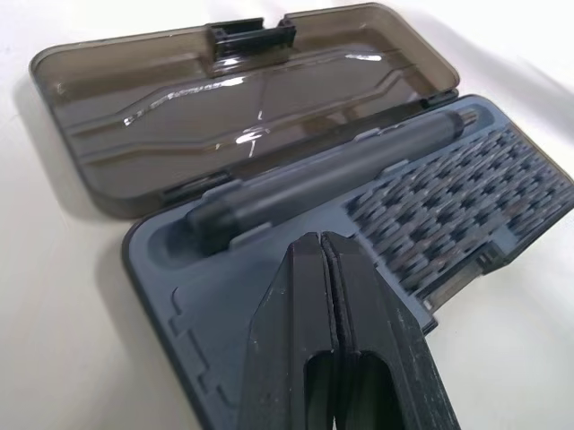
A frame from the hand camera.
**Does the dark driver handle at pixel (333, 175) fall at a range of less than 0.2 m from the camera? (yes/no)**
yes

**Which one is closer up, pixel (467, 376) or pixel (342, 116)?**
pixel (467, 376)

**Between pixel (81, 411) and the dark driver handle at pixel (333, 175), how far is it in metres? No need to be exact.**
0.10 m

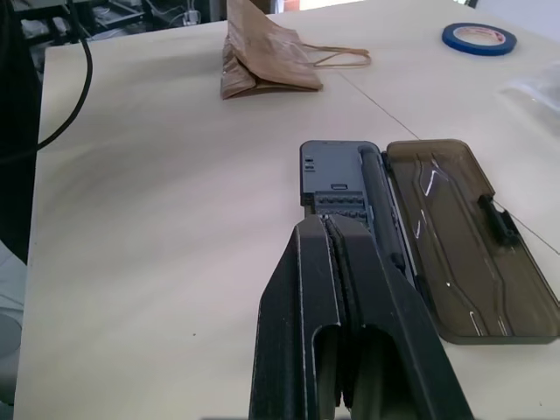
**Does pixel (324, 254) fall at a range of less than 0.03 m from the camera? (yes/no)**
no

**Which one is closer up, the bag at pixel (262, 58) or the tray at pixel (346, 186)?**
the tray

**Between the tray at pixel (346, 186) and the bag at pixel (262, 58), how far is it in metres? No need to be exact.**
0.25 m

